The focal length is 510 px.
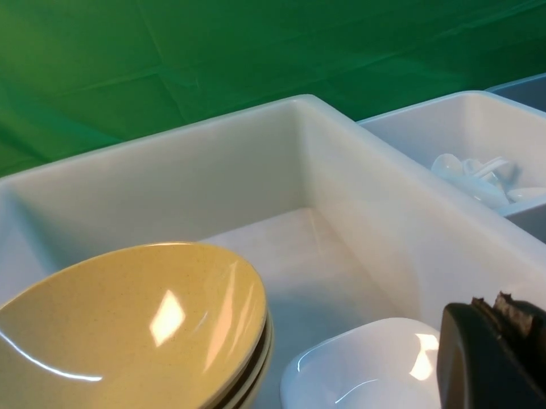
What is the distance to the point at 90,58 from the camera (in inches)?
24.29

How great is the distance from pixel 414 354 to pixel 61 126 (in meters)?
0.50

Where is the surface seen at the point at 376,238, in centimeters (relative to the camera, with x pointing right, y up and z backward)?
(10.1, -3.4, -49.7)

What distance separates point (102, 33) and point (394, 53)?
0.37 meters

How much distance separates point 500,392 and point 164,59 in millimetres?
614

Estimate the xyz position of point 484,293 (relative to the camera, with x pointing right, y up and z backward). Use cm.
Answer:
(13.8, -5.9, -33.3)

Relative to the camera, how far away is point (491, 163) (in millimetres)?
635

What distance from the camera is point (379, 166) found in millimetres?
455

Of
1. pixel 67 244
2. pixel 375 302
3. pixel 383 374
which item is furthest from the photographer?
pixel 67 244

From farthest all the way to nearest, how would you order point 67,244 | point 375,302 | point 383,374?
point 67,244 > point 375,302 > point 383,374

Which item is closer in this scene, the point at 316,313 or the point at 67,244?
the point at 316,313

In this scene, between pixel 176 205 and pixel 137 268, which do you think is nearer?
pixel 137 268

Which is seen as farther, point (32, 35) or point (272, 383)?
point (32, 35)

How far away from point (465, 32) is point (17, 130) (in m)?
0.59

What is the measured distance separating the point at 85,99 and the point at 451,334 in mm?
612

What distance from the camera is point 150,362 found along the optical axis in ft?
1.38

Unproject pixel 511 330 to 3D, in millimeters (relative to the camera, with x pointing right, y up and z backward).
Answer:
(47, -25, -100)

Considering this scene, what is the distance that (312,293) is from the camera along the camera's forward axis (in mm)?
528

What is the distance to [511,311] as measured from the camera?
0.349ft

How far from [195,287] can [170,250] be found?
0.04 meters

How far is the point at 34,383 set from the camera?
15.00 inches

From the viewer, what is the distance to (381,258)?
0.49 metres

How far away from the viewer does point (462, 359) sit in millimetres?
96
